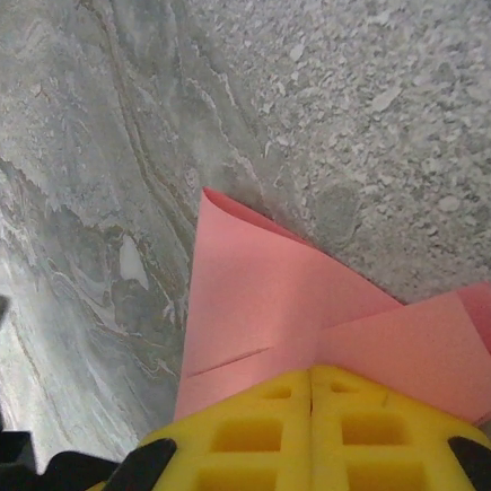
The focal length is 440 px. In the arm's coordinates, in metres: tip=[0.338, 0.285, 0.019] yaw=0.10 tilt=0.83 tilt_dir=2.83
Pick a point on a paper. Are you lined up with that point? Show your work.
Paper: at (277, 307)
Going straight down, the gripper lands at: (322, 384)
Offset right in the image ≈ -0.012 m
Offset up in the image ≈ 0.015 m
Image right, in the arm's axes = (cos(yaw), sin(yaw)) = (cos(0.10), sin(0.10)) = (0.995, 0.100)
Image up, in the arm's axes = (-sin(yaw), cos(yaw)) = (-0.100, 0.995)
Move = offset right × image right + offset up × image up = -0.012 × (0.995, 0.100) + 0.015 × (-0.100, 0.995) = (-0.013, 0.014) m
Target = tip + move = (0.338, 0.285) + (-0.013, 0.014) = (0.325, 0.299) m
Length of the move = √((-0.013)² + 0.014²) = 0.019 m
Lined up (within 0.02 m)? 0.019 < 0.02, so yes
